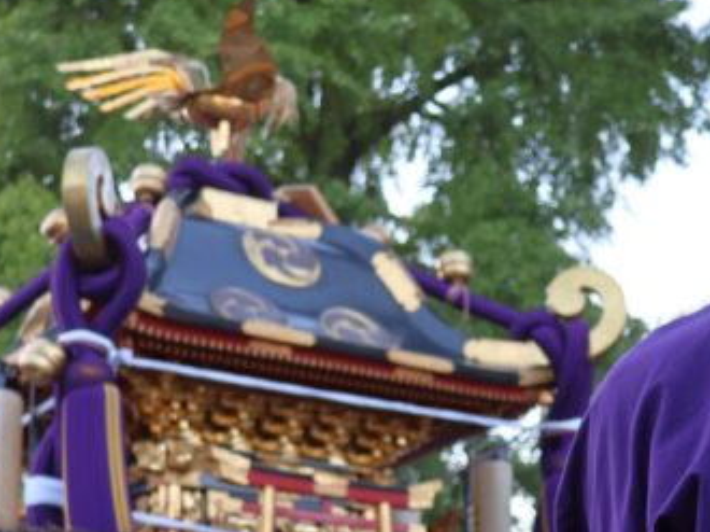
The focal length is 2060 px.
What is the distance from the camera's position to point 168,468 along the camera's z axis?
365 inches

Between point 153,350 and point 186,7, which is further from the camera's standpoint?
point 186,7

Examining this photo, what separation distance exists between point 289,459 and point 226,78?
2111 millimetres

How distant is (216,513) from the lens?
9122 mm

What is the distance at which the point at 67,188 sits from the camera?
8319 mm

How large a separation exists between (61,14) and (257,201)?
6895mm

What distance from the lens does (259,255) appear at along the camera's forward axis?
31.1ft

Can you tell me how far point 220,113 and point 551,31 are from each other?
665 centimetres

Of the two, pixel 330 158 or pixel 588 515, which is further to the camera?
pixel 330 158

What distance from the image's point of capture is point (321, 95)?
16360 millimetres

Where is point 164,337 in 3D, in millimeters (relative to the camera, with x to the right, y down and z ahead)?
(-807, 302, 8780)

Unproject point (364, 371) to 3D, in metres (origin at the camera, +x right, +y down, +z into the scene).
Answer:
(0.04, 0.47, 9.28)

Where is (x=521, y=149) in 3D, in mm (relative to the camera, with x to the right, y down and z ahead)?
(1375, -957, 17019)

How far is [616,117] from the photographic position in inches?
663

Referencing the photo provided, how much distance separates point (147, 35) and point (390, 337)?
266 inches

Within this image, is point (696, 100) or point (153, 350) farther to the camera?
point (696, 100)

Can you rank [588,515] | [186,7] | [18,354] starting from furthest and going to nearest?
[186,7] > [18,354] > [588,515]

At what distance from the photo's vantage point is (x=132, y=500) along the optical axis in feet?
30.1

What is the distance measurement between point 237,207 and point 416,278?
3.07 feet

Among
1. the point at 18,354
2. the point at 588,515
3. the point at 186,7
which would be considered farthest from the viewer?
the point at 186,7

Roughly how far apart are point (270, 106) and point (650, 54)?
695cm

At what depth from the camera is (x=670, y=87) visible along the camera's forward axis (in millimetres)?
17122

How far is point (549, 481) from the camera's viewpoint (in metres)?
9.46
